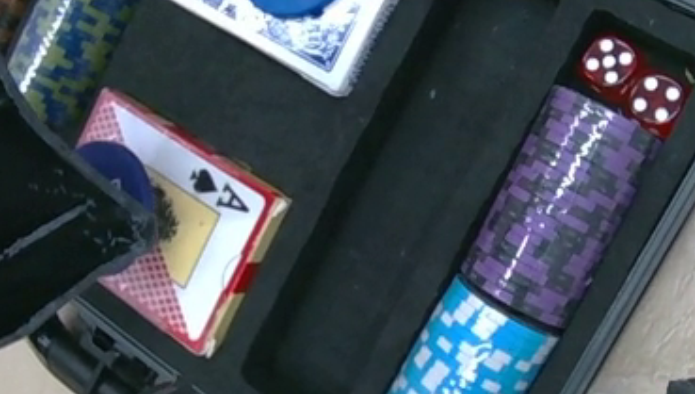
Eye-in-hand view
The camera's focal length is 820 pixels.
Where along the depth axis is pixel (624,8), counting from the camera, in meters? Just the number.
0.254
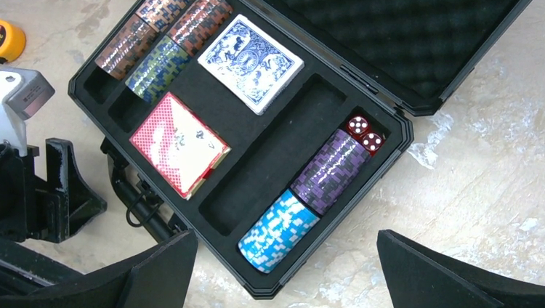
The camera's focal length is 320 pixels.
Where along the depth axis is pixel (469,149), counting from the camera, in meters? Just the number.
0.297
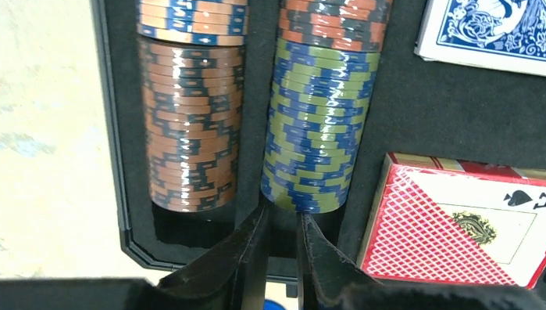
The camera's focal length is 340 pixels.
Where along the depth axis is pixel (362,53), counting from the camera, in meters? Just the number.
0.114
